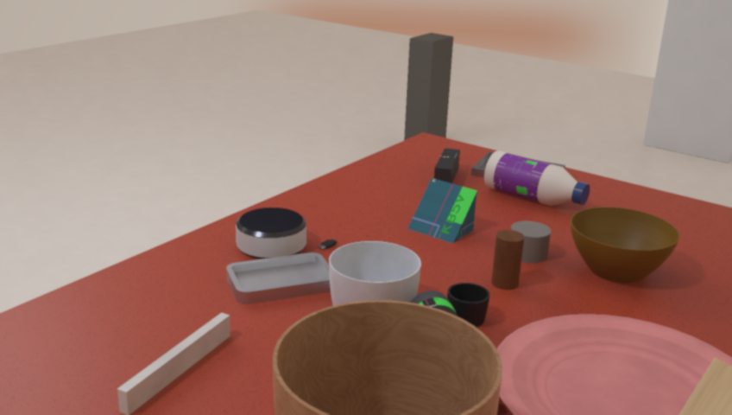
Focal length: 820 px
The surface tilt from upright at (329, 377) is 6 degrees.
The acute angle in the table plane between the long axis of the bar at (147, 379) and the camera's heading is 26 degrees.
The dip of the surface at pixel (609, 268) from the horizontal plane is 58 degrees.
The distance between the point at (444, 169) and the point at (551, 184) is 6.2 inches.
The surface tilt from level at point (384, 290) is 88 degrees.
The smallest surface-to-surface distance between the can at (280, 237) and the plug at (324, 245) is 0.6 inches.
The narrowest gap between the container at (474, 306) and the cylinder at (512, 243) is 2.4 inches.
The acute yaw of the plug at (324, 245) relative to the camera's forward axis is 39 degrees.
